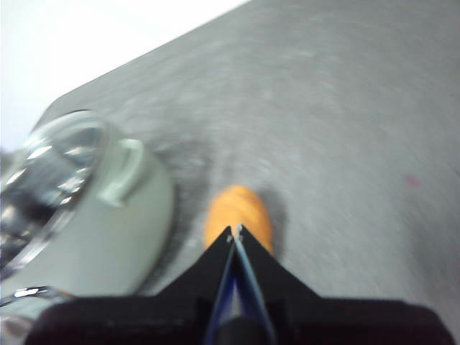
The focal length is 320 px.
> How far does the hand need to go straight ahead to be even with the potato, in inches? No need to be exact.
6
